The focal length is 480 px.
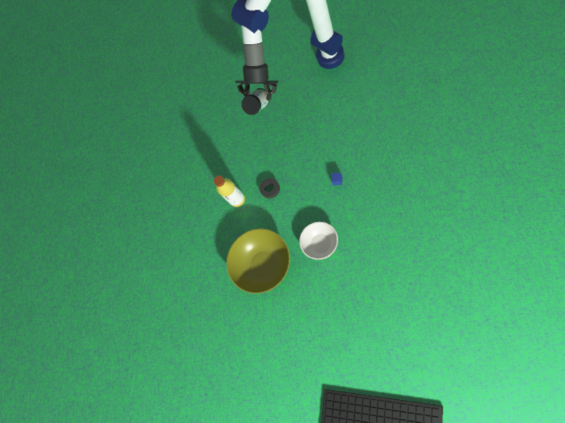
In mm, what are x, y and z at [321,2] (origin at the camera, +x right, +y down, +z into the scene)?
(110, -587, 1345)

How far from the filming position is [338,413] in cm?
125.1

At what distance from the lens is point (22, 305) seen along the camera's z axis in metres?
1.613

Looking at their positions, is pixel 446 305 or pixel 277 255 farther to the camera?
pixel 277 255

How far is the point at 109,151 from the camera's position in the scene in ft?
5.660

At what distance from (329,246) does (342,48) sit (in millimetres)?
666

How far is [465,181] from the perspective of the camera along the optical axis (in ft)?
4.512

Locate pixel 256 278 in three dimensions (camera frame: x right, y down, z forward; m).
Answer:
(-0.078, 0.199, 1.434)

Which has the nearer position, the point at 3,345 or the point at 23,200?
the point at 3,345

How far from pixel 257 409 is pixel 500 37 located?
52.24 inches

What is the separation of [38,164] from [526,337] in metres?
1.703

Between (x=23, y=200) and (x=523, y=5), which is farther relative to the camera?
(x=23, y=200)

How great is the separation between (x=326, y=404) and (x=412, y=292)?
381 mm

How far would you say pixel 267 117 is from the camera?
5.264 feet

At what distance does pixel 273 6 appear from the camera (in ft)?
5.727

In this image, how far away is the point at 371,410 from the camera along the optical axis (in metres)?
1.235

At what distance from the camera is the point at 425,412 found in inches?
47.32
